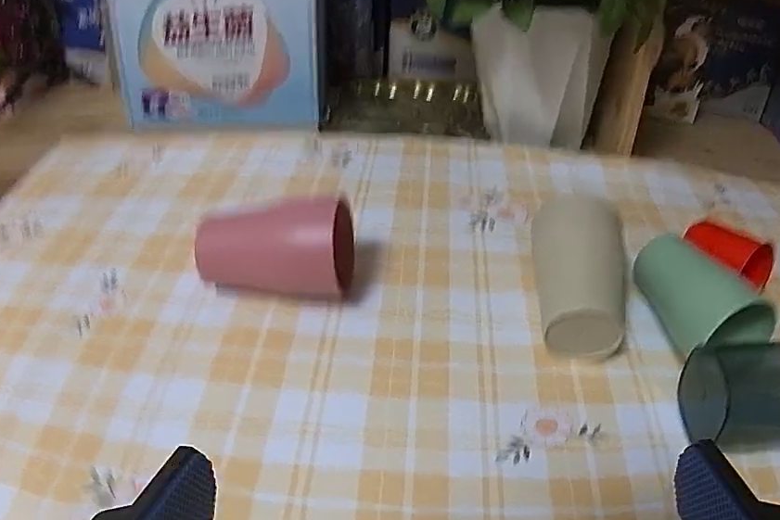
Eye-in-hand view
- Along the image's horizontal, which way should someone push the red cup near [294, 247] to move it toward the beige cup near [577, 234], left or right?
1. left
2. right
- 2
- To put a marker next to the beige cup near [577, 234] on the side farthest from the red cup near [294, 247], should it go on the right or left of the beige cup near [577, 234] in the photo?
1. left
2. right
- 2
